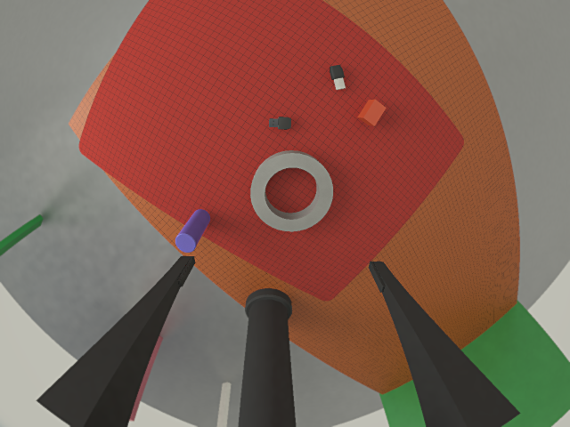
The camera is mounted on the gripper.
**Question:** Give me the direct distance from the block seen at (371, 112) to the USB stick seen at (280, 123). Reply in plain English.
**Answer:** Straight-line distance, the block seen at (371, 112) to the USB stick seen at (280, 123): 12.3 cm.

**Question:** How far does the cylinder seen at (192, 230) lie from the point of view of this shot? Answer in a sentence.
**Answer:** The depth of the cylinder seen at (192, 230) is 29.4 cm.

**Question:** As seen in the photo, which lies farther from the camera: the block seen at (371, 112) or the point at (523, 136)? Answer in a sentence.
**Answer:** Seen from the camera, of the block seen at (371, 112) and the point at (523, 136) the further one is the point at (523, 136).

**Question:** Say the depth of the USB stick seen at (280, 123). Answer in a sentence.
**Answer:** The camera is separated from the USB stick seen at (280, 123) by 30.0 cm.

**Question:** Which is the more faraway one, the point at (315, 152) or the plug seen at (337, 76)? Answer in a sentence.
**Answer:** Depth comparison of the point at (315, 152) and the plug seen at (337, 76): the farther is the point at (315, 152).

**Question:** For the point at (240, 329) and the point at (483, 364), how much farther from the camera is the first? Answer in a sentence.
**Answer:** The camera's distance to the point at (240, 329) is greater than its distance to the point at (483, 364) by 128.5 cm.

**Question:** For the point at (350, 185) and the point at (219, 45), whose distance to the camera is larger? Answer in a sentence.
**Answer:** Of the two, the point at (350, 185) and the point at (219, 45), the farther is the point at (350, 185).

